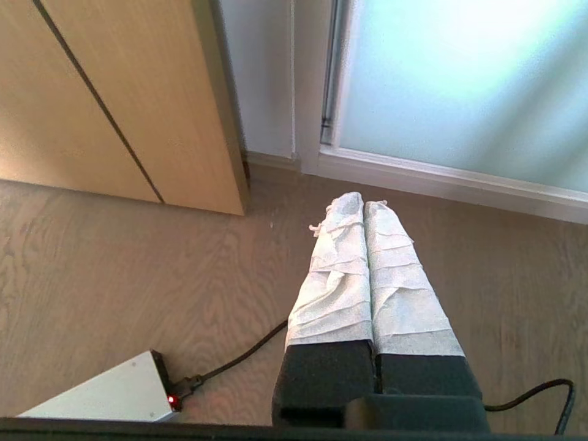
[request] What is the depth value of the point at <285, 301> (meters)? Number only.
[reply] 0.698
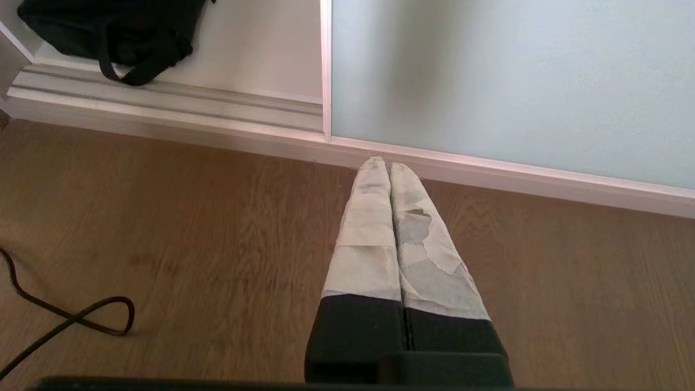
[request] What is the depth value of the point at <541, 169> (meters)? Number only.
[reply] 0.712
